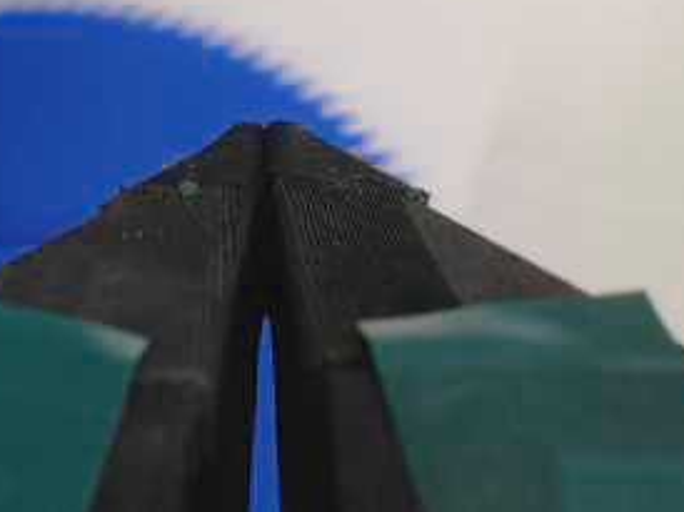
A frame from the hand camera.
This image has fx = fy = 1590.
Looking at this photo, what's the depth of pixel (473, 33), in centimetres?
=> I'd estimate 27.6 cm.
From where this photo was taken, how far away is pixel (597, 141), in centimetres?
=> Its depth is about 27.6 cm.
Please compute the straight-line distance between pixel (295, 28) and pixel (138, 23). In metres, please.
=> Around 0.027 m, point to point.
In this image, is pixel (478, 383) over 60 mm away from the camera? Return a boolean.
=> true
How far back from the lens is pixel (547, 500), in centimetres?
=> It's 7.5 cm away.
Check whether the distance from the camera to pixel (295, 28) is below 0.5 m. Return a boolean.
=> true
